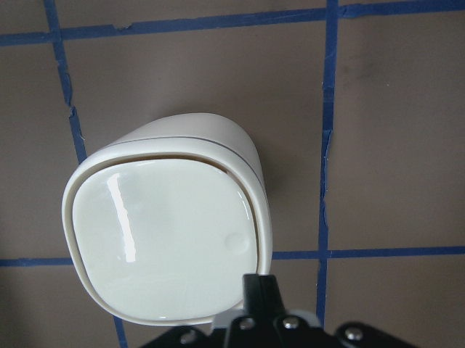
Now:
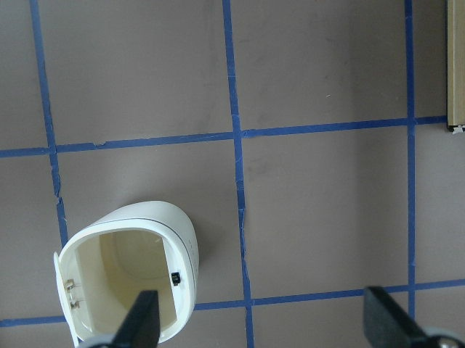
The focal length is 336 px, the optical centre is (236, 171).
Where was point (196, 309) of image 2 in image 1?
hidden
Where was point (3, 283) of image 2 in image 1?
[13, 216]
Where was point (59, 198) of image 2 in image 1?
[71, 108]
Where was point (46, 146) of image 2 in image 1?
[46, 29]
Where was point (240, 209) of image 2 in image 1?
[325, 131]
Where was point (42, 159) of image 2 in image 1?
[43, 49]
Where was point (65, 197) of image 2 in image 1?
[79, 107]
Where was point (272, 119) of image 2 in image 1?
out of view
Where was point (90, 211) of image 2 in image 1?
[115, 127]
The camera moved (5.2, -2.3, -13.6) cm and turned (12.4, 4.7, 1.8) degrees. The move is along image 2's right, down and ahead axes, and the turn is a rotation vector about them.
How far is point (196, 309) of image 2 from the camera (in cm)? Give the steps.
Match in image 1: hidden, so can't triangulate
Estimated depth ≈ 47.7 cm
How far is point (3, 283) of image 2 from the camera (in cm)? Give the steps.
Match in image 1: (13, 216)
Lens distortion: small
With the camera's turn undone = (13, 216) rotated by (-12.4, -4.7, -1.8) degrees = (-41, 308)
Disparity in x = -41 - 3 = -44 px
Pixels from centre = -41 - 236 = -277 px
Depth = (focal length * move right - pixels from centre * move ahead) / disparity = (336 * 5.2 - (-277) * (-13.6)) / (-44) = (1747.2 - 3767.2) / (-44) = -2020 / (-44) = 45.9 cm
